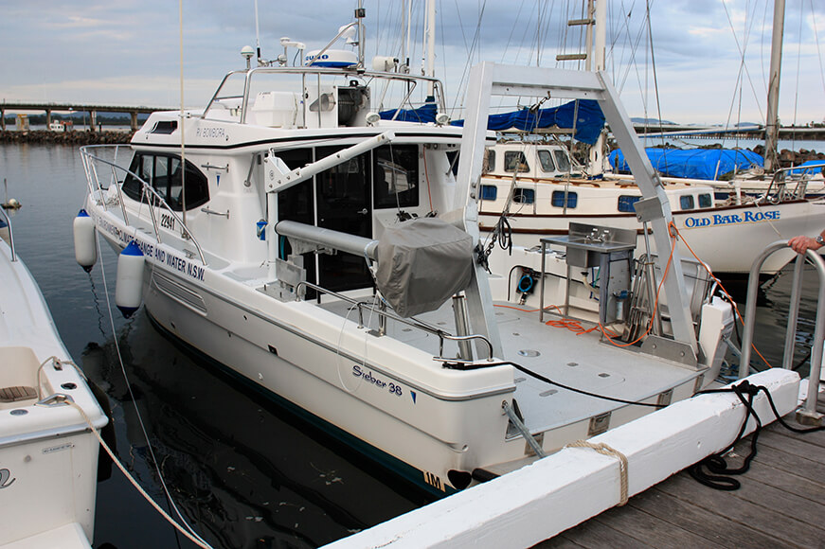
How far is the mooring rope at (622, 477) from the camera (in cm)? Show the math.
Edges: (573, 442), (627, 502)
Physical size ≈ 33.5 cm
Size in pixels = √((627 - 573)² + (502 - 442)²) = 81 px
Focal length ≈ 610 px
Distance = focal length · physical size / size in pixels = 610 · 33.5 / 81 = 252.3 cm
